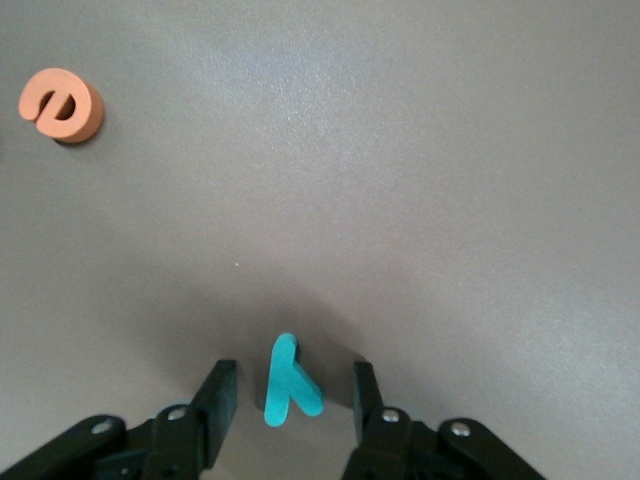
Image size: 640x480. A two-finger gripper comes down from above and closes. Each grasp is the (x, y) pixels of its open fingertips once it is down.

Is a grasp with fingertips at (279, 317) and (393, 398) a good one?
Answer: No

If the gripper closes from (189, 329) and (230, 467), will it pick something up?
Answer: No

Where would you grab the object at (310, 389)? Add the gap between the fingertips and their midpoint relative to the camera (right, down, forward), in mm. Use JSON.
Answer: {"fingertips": [[263, 305], [311, 441]], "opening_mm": 58, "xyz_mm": [-14, 52, 153]}

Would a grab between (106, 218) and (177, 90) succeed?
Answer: No

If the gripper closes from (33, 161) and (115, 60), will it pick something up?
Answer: Yes

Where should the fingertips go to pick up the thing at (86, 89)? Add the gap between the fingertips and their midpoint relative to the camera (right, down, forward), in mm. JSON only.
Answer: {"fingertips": [[46, 165], [94, 51]], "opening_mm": 47, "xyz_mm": [-96, -51, 146]}

